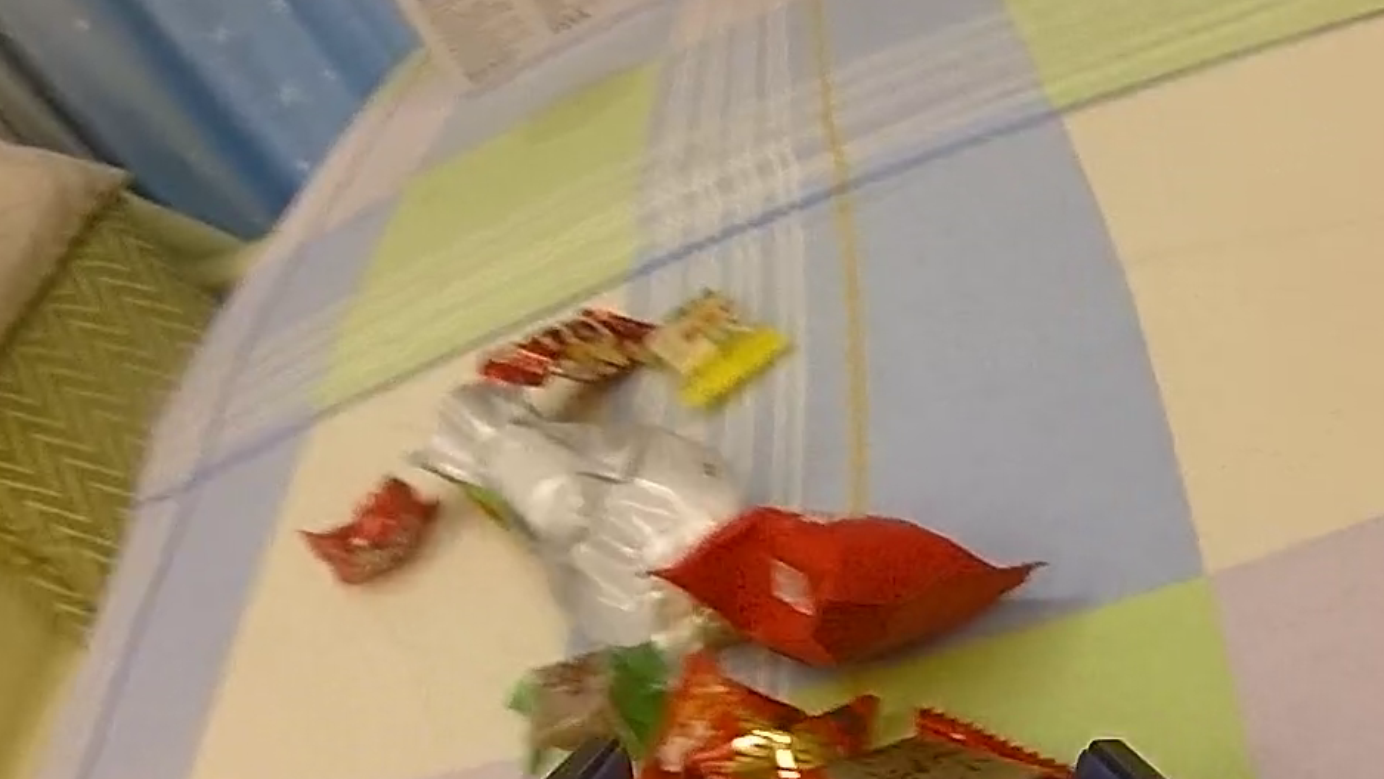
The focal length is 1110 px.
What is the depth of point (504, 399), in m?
0.29
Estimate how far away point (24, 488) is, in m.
0.90
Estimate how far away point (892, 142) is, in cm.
33.9
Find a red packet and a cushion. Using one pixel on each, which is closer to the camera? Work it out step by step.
Red packet: pixel (866, 584), depth ≈ 19.5 cm
Cushion: pixel (37, 464), depth ≈ 91.3 cm
Comparison: 19.5 < 91.3
Closer: red packet
